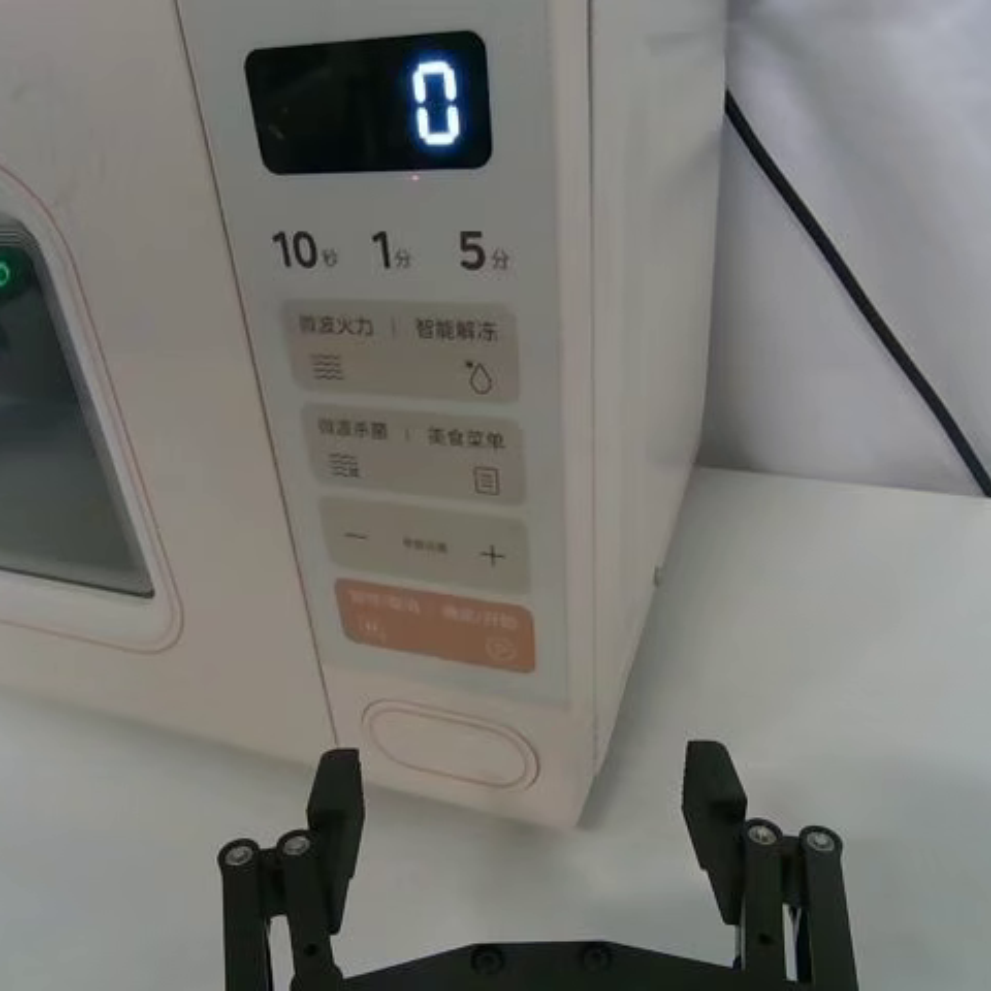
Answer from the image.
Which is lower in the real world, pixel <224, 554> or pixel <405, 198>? pixel <224, 554>
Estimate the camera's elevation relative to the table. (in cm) 22.9 centimetres
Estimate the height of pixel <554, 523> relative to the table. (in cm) 12.8 centimetres
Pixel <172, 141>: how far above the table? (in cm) 21.6 centimetres
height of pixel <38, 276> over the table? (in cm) 18.4 centimetres
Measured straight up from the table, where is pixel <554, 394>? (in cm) 16.1 centimetres
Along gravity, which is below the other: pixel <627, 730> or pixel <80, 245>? pixel <627, 730>
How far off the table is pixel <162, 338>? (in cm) 16.9 centimetres
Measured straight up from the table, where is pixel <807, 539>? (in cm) 0.0 centimetres
